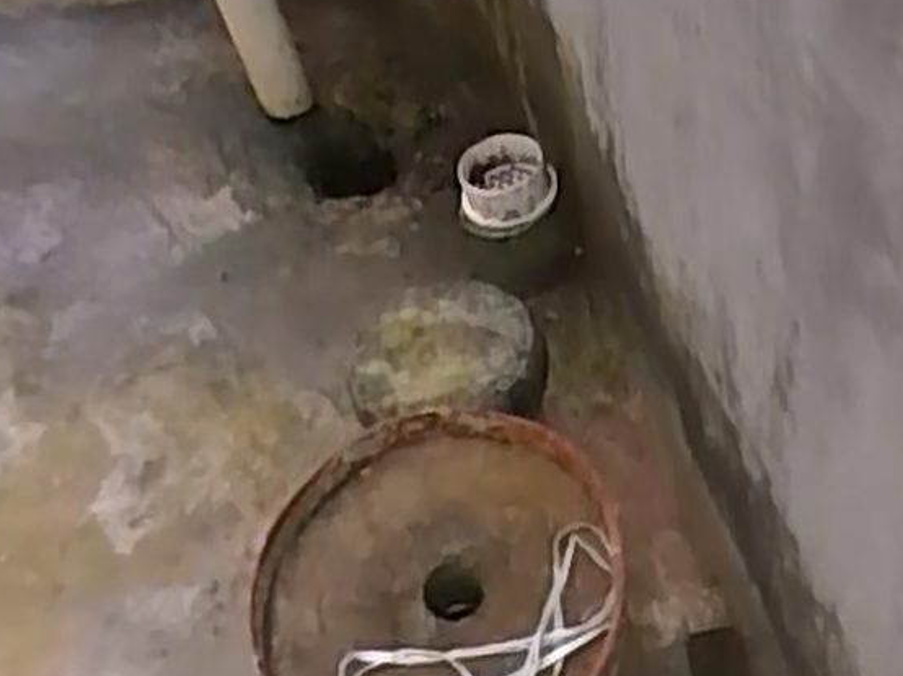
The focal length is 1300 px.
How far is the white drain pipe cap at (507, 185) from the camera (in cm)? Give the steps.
Endpoints: (507, 132), (507, 238)
Real size ≈ 12.2 cm
Size in pixels = 238 - 132 = 106 px
Distance from the camera = focal length × real size / size in pixels = 1300 × 12.2 / 106 = 149.6 cm
